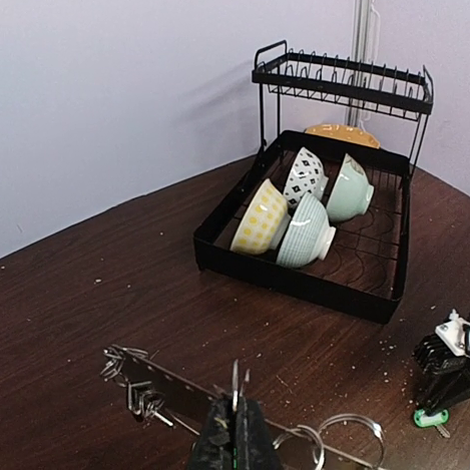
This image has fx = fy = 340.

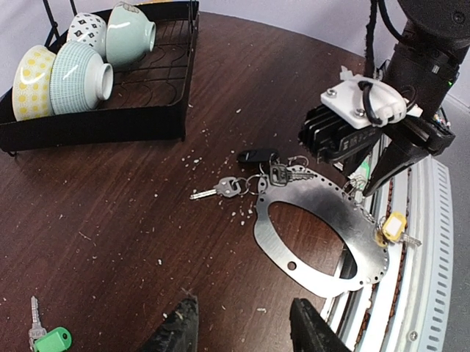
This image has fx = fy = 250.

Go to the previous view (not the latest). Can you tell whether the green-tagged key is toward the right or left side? right
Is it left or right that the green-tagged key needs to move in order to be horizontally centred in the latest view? right
